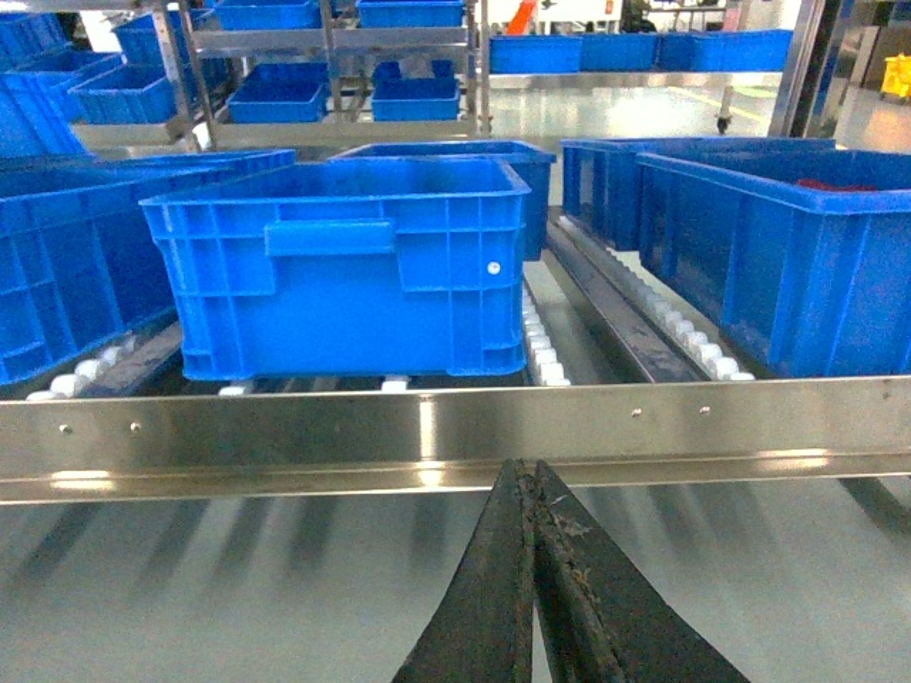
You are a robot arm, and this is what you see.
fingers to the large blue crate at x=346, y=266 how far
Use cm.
39.3

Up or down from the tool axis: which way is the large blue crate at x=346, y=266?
down

